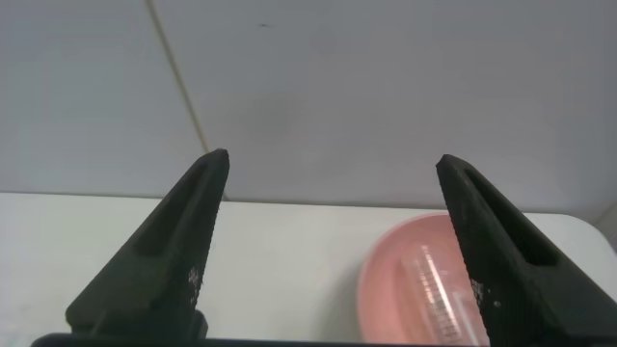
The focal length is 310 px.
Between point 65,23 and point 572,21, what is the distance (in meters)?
0.344

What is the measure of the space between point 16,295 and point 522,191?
0.498 m

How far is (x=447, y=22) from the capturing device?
200mm

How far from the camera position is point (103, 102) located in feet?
0.907

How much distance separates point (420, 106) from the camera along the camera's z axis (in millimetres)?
247

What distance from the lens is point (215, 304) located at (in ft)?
0.911

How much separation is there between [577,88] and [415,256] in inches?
6.71

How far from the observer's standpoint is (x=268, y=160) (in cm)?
30.9

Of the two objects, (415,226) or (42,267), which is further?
(42,267)

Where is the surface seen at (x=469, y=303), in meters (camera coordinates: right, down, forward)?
(0.123, 0.095, 0.235)

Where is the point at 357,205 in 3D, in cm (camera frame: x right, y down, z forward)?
(5.6, 3.2, 34.7)

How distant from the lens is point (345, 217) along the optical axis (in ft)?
1.094

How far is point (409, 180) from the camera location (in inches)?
12.21

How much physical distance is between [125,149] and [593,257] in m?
0.465

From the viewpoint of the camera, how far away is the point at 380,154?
0.289 m

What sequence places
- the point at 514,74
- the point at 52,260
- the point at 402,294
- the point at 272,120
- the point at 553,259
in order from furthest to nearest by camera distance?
the point at 52,260 > the point at 272,120 > the point at 402,294 > the point at 514,74 > the point at 553,259

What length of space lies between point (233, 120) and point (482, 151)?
0.221m

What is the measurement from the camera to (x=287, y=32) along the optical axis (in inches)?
8.47

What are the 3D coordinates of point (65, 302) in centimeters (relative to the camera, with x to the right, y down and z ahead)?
(-22.4, 11.6, 28.7)

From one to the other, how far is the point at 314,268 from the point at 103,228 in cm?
23.9

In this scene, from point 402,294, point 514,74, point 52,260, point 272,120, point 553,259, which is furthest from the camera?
point 52,260

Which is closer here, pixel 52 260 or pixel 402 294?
pixel 402 294

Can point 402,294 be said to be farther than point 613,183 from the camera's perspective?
No
